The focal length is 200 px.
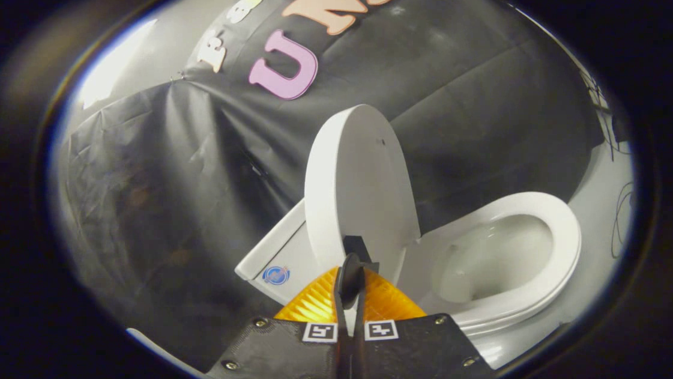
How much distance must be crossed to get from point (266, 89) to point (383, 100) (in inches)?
19.82

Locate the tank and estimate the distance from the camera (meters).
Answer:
(274, 259), 0.391 meters

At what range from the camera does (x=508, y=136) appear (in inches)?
17.86

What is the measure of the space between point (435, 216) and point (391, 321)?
82.6 centimetres

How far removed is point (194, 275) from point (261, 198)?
1.812ft

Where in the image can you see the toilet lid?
(358,181)

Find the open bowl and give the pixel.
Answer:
(489,259)

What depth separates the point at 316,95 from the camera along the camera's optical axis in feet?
2.178

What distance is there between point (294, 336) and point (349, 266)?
0.070m

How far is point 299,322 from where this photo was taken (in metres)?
0.067

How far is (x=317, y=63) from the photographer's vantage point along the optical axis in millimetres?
580

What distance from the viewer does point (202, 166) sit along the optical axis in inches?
31.71

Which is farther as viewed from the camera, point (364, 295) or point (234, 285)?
point (234, 285)

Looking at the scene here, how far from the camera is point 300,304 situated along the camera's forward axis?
9.1 centimetres

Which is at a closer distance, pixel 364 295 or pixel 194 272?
pixel 364 295

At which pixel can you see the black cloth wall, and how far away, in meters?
[478,109], 0.460 meters

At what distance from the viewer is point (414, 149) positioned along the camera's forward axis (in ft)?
2.134

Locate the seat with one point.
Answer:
(562,235)

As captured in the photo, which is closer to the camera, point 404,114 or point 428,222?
point 404,114

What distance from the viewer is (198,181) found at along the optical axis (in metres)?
0.784

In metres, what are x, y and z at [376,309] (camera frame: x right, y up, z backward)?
(0.020, -0.072, -0.084)

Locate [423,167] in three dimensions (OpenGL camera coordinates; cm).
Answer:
(32.0, 9.6, -67.5)
